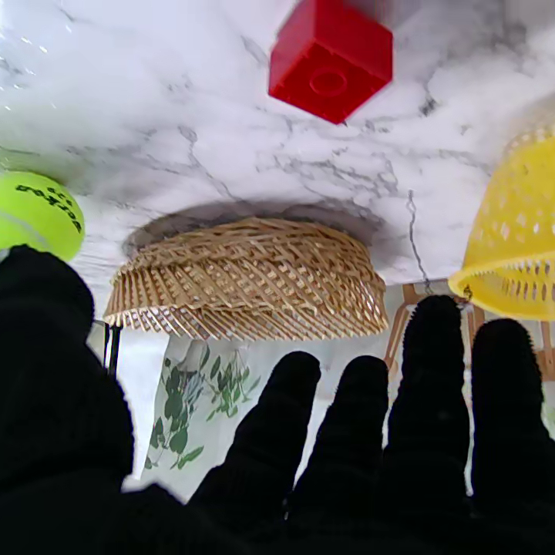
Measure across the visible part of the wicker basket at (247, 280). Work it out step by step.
Real size: about 23.7 cm
Edges: (113, 281), (379, 277)
Apparent size = sqrt((379 - 113)^2 + (281 - 277)^2) = 266 px
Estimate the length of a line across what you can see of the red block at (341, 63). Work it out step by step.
Real size: about 4.1 cm
Edges: (278, 35), (387, 83)
Apparent size = sqrt((387 - 278)^2 + (83 - 35)^2) = 119 px
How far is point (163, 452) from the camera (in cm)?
108.9
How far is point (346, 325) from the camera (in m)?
0.448
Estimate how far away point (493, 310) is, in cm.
27.2
